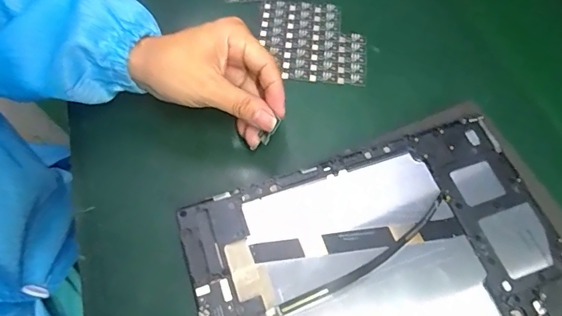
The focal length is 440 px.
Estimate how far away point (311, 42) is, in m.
0.413
